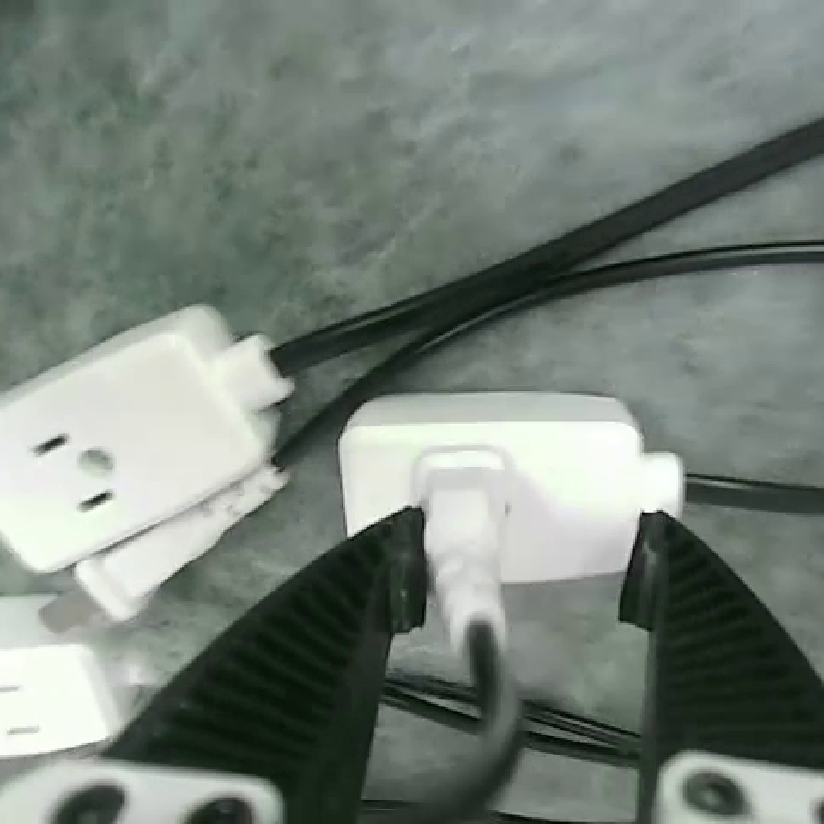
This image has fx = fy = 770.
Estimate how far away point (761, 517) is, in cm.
14.7
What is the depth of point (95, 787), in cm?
6.9
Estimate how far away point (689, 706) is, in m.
0.087
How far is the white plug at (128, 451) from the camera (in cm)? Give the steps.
True size ~ 3.0 cm
Edge pixels: (80, 356), (163, 521)
Size in the image = sqrt((163 - 80)**2 + (521 - 356)**2) = 185 px
Depth = focal length * true size / size in the image = 770 * 3.0 / 185 = 12.5 cm
